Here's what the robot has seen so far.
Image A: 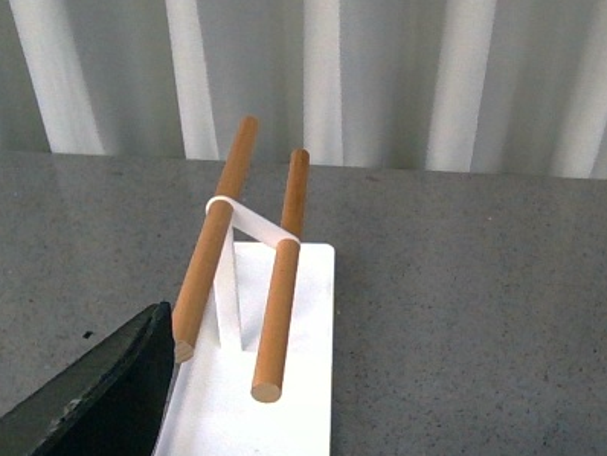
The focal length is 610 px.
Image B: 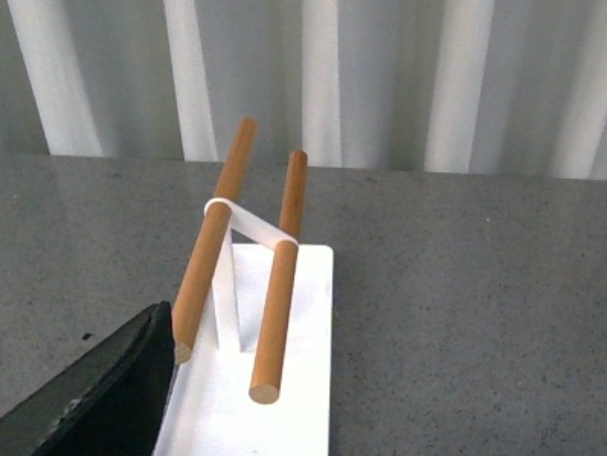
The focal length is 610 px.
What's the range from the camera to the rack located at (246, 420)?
16.2 inches
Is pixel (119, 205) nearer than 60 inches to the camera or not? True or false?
True
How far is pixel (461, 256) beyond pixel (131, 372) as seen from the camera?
18.6 inches
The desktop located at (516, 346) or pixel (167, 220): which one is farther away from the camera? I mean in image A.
Pixel (167, 220)
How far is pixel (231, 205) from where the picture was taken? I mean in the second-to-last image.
15.0 inches
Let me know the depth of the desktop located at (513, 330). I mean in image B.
18.8 inches
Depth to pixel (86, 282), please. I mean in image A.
21.0 inches
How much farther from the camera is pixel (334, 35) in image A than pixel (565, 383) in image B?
6.6 inches
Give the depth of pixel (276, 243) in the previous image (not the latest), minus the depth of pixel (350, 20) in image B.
-7.6 inches
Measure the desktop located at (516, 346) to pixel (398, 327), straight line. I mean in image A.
3.6 inches
